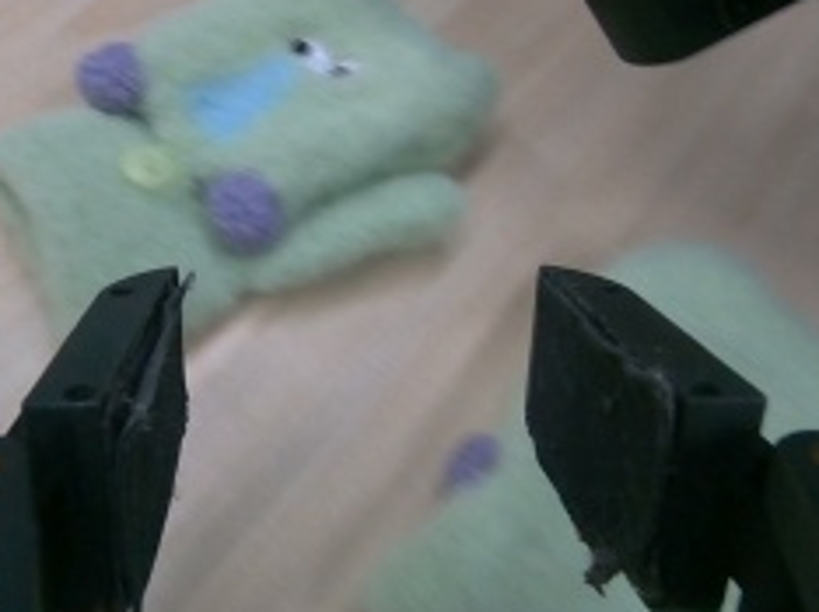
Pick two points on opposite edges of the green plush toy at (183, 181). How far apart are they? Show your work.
True span: about 10.6 cm
Edges: (31, 258), (450, 48)
Span in the image = sqrt((450 - 31)^2 + (258 - 48)^2) = 469 px
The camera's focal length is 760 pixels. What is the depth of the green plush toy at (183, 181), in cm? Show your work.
Distance = focal length * true span / span in the image = 760 * 10.6 / 469 = 17.2 cm
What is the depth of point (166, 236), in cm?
15.3
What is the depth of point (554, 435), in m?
0.089
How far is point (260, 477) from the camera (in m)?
0.148
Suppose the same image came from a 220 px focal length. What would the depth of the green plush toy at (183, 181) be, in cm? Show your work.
Distance = focal length * true span / span in the image = 220 * 10.6 / 469 = 5.0 cm
